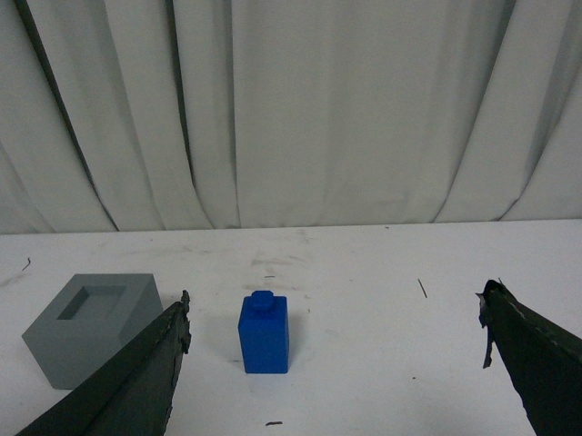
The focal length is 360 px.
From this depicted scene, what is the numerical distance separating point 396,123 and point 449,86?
8.2 cm

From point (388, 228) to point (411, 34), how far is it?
0.981ft

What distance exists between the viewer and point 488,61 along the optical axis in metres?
0.469

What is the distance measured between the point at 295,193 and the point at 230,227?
13.3cm

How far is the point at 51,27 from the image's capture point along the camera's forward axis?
0.416m

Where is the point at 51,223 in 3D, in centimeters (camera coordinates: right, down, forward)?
(-39.8, 0.3, 59.5)

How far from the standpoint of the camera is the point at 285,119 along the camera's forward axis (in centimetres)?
49.8

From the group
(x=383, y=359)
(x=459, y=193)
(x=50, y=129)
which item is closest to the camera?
(x=383, y=359)

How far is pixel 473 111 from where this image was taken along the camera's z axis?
1.656 ft

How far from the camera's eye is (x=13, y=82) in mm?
446

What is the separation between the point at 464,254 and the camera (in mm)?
551

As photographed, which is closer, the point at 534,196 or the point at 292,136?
the point at 292,136

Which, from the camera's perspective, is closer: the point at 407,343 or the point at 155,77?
the point at 407,343

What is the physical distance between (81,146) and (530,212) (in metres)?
0.724

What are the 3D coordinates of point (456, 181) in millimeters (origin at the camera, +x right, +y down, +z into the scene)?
(260, -65, 567)

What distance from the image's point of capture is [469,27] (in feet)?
1.455

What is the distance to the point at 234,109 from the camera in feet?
1.608

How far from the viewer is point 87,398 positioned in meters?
0.065

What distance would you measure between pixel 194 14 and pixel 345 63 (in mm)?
190

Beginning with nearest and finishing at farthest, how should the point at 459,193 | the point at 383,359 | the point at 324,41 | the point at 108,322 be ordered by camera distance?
the point at 108,322
the point at 383,359
the point at 324,41
the point at 459,193

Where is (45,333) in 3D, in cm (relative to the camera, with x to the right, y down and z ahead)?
(-22.4, 10.2, 32.6)

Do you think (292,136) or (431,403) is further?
(292,136)

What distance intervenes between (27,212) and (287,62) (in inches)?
18.73
